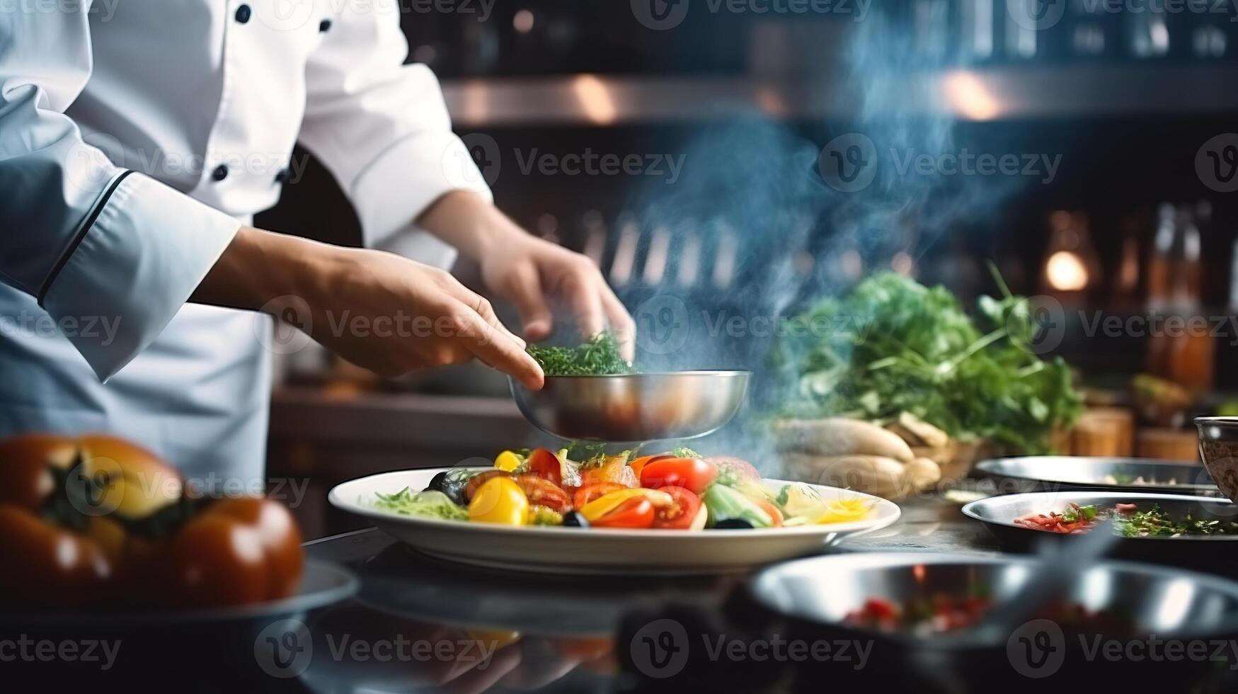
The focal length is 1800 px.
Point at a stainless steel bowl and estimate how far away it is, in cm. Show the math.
Location: (1097, 474)
Endpoints: (976, 469), (1211, 479)
Span in pixels = sqrt((1211 - 976)**2 + (479 - 469)**2) = 235 px
Physical span ~ 16.5 cm
Distance = focal length * physical span / span in pixels = 1800 * 16.5 / 235 = 126.4 cm
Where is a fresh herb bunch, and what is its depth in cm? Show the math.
Location: (930, 365)
Endpoints: (781, 340), (1081, 396)
Span in pixels = sqrt((1081 - 781)**2 + (396 - 340)**2) = 305 px
Physical span ~ 24.0 cm
Distance = focal length * physical span / span in pixels = 1800 * 24.0 / 305 = 141.6 cm
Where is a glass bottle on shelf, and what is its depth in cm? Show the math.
Location: (1178, 304)
Endpoints: (1170, 205), (1185, 386)
Span in pixels = sqrt((1185 - 1170)**2 + (386 - 205)**2) = 182 px
Physical span ~ 24.9 cm
Distance = focal length * physical span / span in pixels = 1800 * 24.9 / 182 = 246.3 cm
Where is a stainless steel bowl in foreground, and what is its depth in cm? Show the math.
Location: (635, 406)
Endpoints: (522, 411), (747, 393)
Span in pixels = sqrt((747 - 522)**2 + (411 - 393)**2) = 226 px
Physical span ~ 14.0 cm
Distance = focal length * physical span / span in pixels = 1800 * 14.0 / 226 = 111.5 cm
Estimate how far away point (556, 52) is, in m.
2.661
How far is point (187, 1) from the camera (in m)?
1.287
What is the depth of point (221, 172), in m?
1.365
